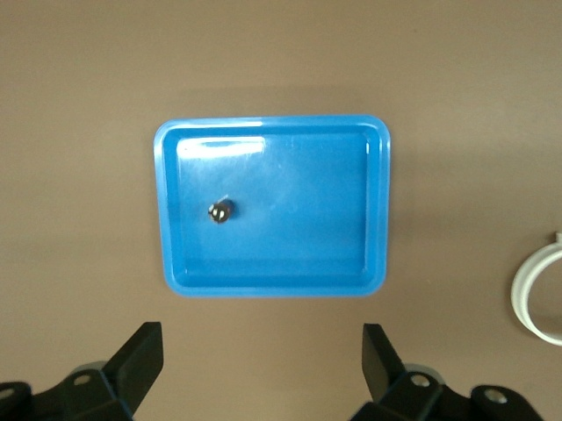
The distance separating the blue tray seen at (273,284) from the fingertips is 36 cm.
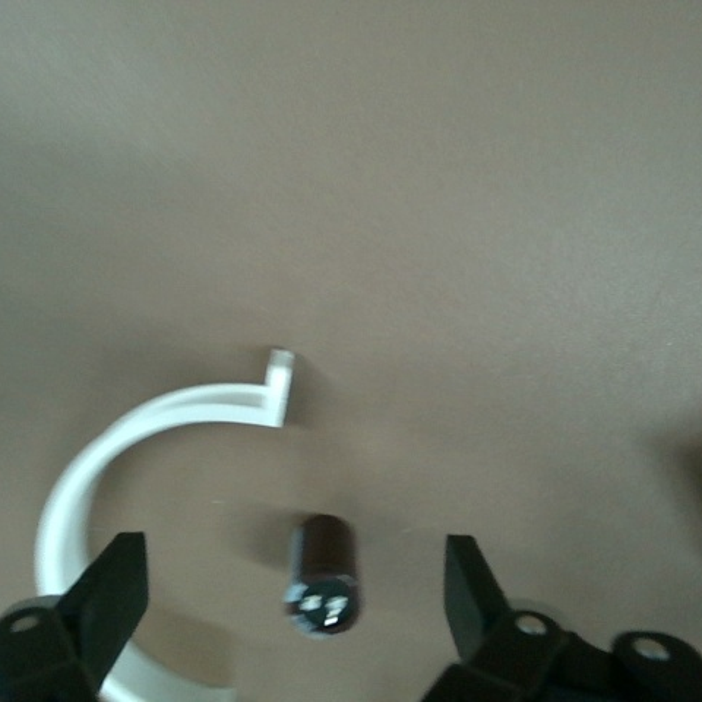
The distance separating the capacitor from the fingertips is 6 cm.
